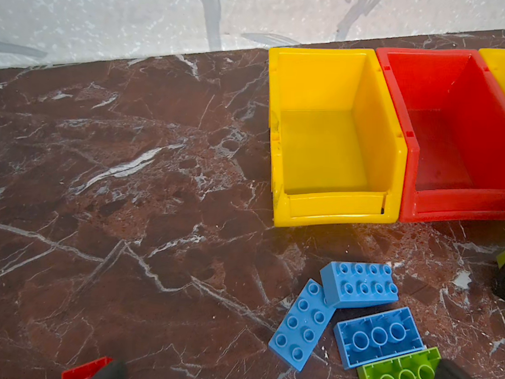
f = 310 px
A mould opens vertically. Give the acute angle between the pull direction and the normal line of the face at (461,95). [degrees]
85 degrees

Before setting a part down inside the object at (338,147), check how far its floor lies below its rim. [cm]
8 centimeters

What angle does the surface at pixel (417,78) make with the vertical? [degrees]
0 degrees

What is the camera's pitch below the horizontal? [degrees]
56 degrees

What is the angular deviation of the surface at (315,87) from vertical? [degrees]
0 degrees

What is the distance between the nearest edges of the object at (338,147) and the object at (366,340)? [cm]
7 centimeters

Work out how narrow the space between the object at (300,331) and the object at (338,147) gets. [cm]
5 centimeters

